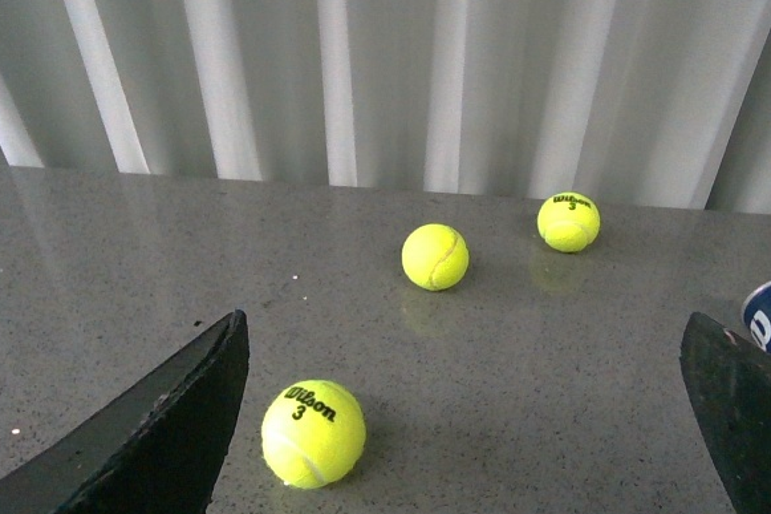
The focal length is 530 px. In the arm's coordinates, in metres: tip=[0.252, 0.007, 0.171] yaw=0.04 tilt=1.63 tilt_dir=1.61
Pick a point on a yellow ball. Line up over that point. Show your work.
Yellow ball: at (313, 424)
Spot straight below the gripper: below the image
Error right in the image ≈ -0.063 m
Error up in the image ≈ 0.154 m
Image right, in the arm's axes = (cos(yaw), sin(yaw)) = (cos(0.04), sin(0.04)) = (0.999, 0.040)
Image up, in the arm's axes = (-sin(yaw), cos(yaw)) = (-0.040, 0.999)
Move = error right × image right + error up × image up = -0.063 × (0.999, 0.040) + 0.154 × (-0.040, 0.999) = (-0.069, 0.151) m
Goal = tip + move = (0.252, 0.007) + (-0.069, 0.151) = (0.183, 0.158) m
Length of the move = √((-0.069)² + 0.151²) = 0.166 m
Already lined up (within 0.02 m)? 0.166 ≥ 0.02, so no
